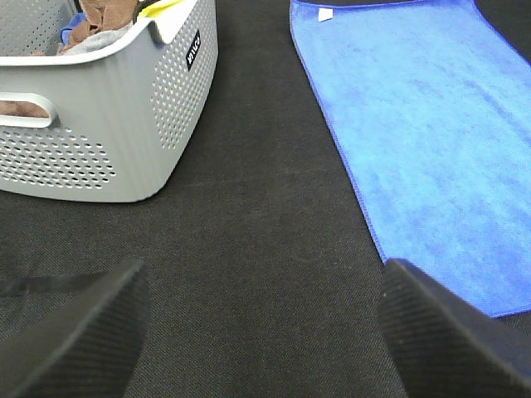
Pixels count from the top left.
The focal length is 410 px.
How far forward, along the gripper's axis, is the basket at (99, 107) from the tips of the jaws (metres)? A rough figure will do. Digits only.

0.24

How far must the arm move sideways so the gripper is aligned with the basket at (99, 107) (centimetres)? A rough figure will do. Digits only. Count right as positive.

-13

